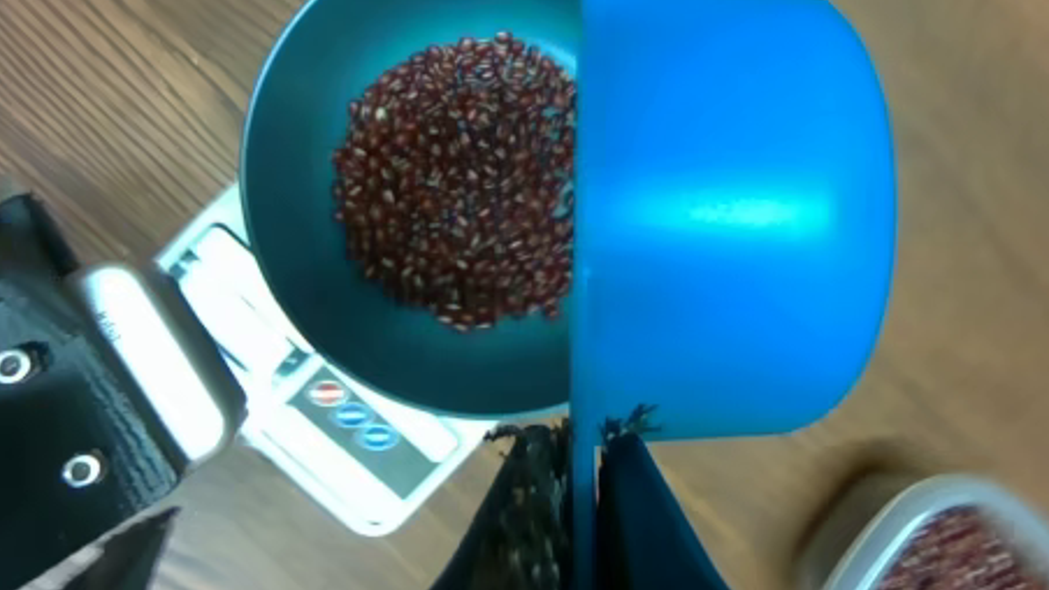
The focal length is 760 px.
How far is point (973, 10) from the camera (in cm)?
40.3
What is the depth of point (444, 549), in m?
0.349
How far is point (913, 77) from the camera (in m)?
0.395
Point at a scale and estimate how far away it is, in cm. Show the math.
Location: (370, 451)
Endpoints: (167, 247), (433, 489)
Apparent span = √((433 - 167)² + (489 - 247)²) = 360 px
True span ≈ 15.3 cm
Distance = focal length · true span / apparent span = 760 · 15.3 / 360 = 32.3 cm
